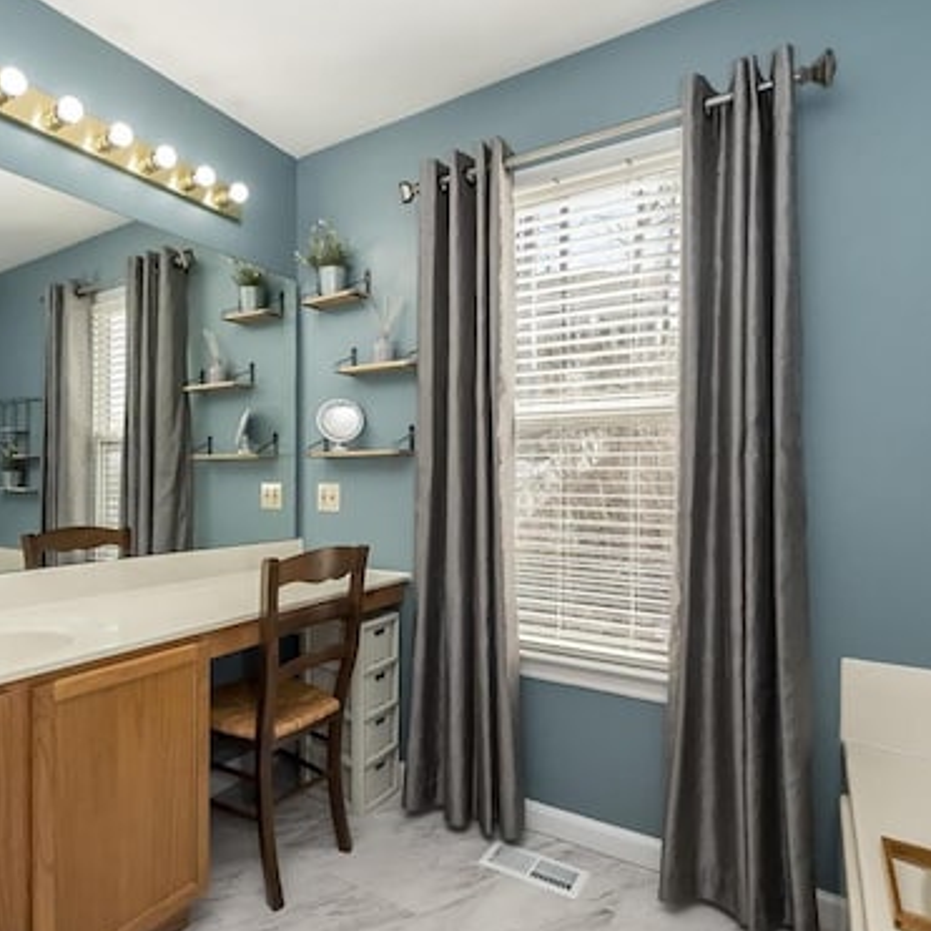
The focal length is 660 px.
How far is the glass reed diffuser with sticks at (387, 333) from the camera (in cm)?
245.9
